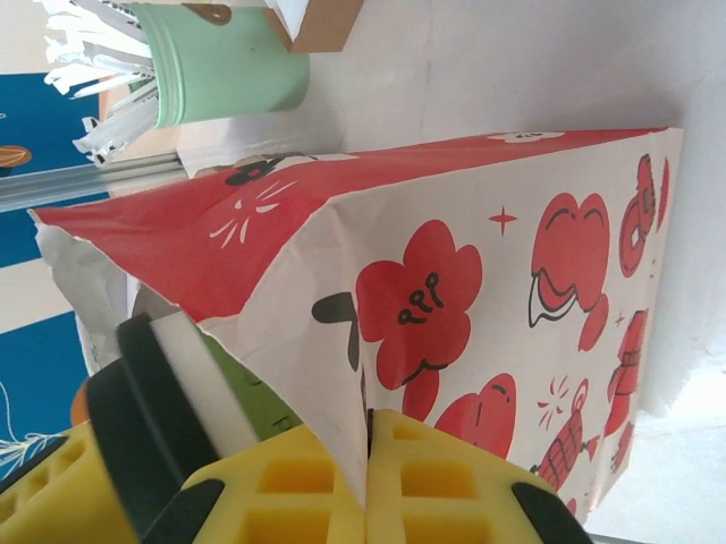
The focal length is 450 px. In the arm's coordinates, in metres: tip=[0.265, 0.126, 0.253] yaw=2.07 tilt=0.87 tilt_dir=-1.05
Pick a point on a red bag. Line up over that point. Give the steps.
Red bag: at (454, 283)
Spot straight below the gripper: (719, 200)
Gap right in the picture ≈ -0.011 m
Gap up in the picture ≈ 0.018 m (measured parallel to the ground, though from here the point appears below the landing spot)
Picture right, in the arm's axes = (cos(yaw), sin(yaw)) = (cos(2.07), sin(2.07)) = (-0.479, 0.878)
Picture up, in the arm's axes = (-sin(yaw), cos(yaw)) = (-0.878, -0.479)
Move = gap right * picture right + gap up * picture up = -0.011 * (-0.479, 0.878) + 0.018 * (-0.878, -0.479) = (-0.011, -0.018) m
Target = tip + move = (0.265, 0.126) + (-0.011, -0.018) = (0.254, 0.108) m
Distance to move = sqrt((-0.011)^2 + (-0.018)^2) = 0.021 m
Already lined up (within 0.02 m)? 0.021 >= 0.02, so no
